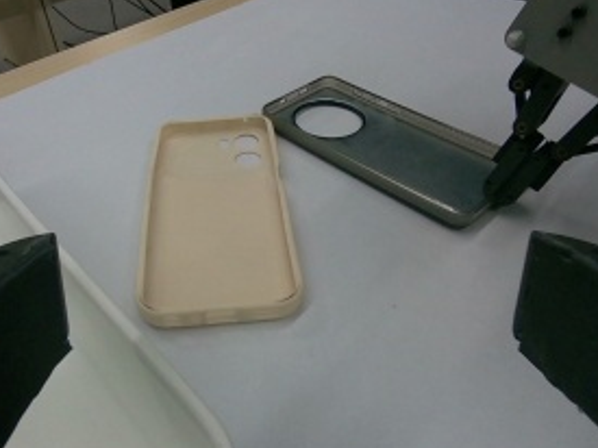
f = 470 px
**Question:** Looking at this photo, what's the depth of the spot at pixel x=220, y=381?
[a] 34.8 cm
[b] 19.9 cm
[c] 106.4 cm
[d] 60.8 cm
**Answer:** [b] 19.9 cm

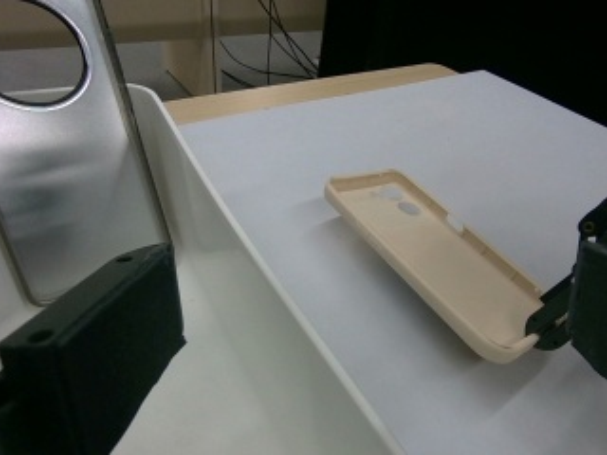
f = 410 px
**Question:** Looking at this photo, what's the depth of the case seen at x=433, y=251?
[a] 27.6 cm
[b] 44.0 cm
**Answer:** [a] 27.6 cm

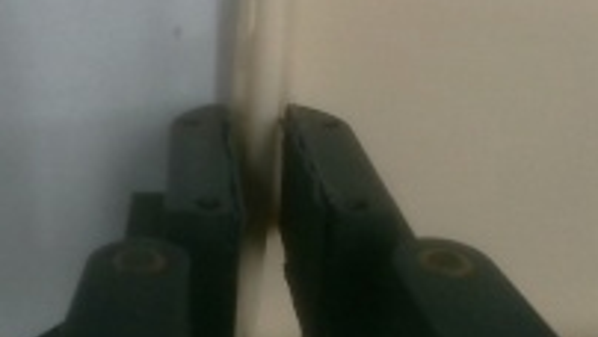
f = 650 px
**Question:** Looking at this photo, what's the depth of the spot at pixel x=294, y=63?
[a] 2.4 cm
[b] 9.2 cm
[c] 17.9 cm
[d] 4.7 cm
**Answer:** [b] 9.2 cm

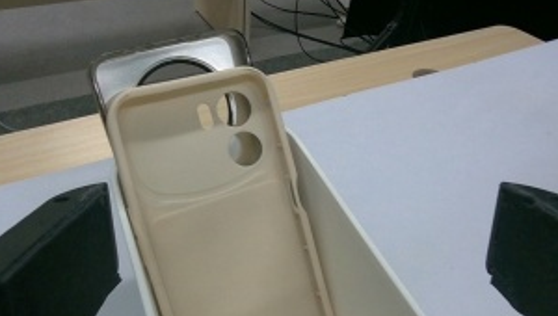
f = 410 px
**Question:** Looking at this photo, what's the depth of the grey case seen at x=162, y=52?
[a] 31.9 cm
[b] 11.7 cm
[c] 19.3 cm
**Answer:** [c] 19.3 cm

